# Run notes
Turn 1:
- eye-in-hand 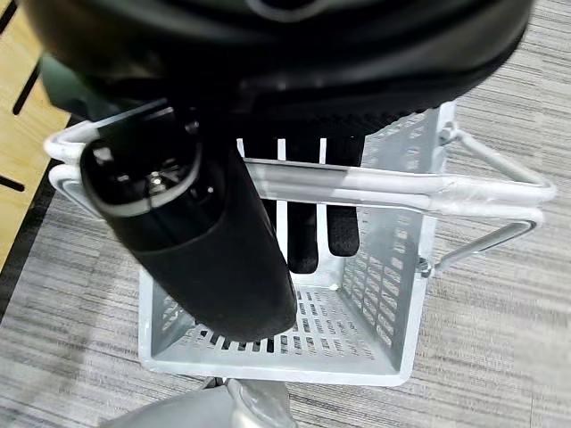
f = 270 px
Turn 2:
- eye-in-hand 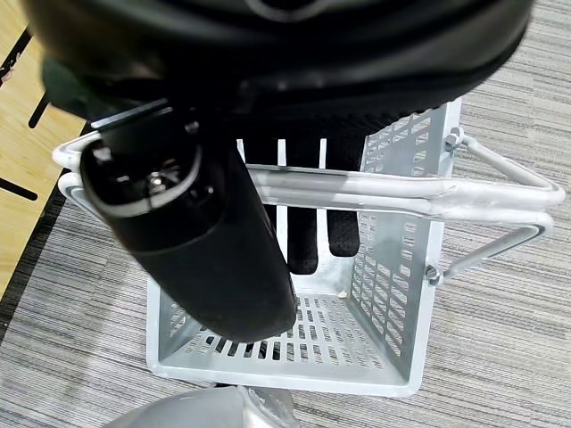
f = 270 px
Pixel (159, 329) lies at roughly 27 cm from the camera.
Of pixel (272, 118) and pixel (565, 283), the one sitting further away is pixel (565, 283).
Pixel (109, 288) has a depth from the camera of 65 cm.
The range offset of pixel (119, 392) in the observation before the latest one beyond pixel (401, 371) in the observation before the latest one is 30 cm.
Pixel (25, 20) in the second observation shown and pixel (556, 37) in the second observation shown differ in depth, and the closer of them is pixel (25, 20) in the second observation shown.
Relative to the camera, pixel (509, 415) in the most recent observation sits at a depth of 54 cm.
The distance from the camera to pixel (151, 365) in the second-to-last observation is 26 cm.
